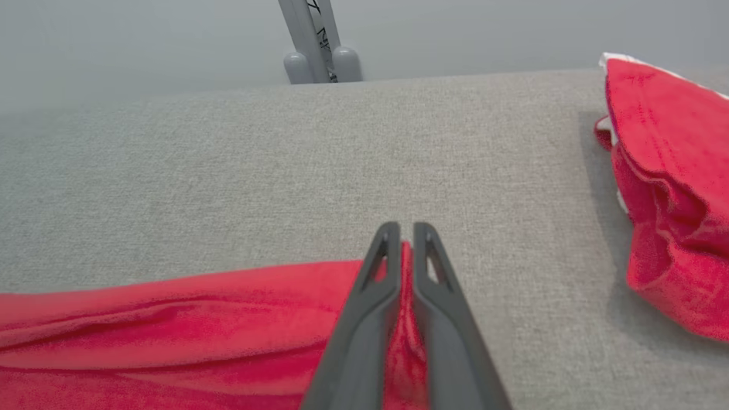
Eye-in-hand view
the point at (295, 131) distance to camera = 27.4 centimetres
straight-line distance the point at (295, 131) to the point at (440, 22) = 36.5 centimetres
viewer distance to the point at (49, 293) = 19.9 centimetres
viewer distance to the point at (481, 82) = 29.1 centimetres
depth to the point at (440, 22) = 53.1 centimetres
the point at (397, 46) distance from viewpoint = 57.1 centimetres
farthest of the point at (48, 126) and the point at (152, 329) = the point at (48, 126)
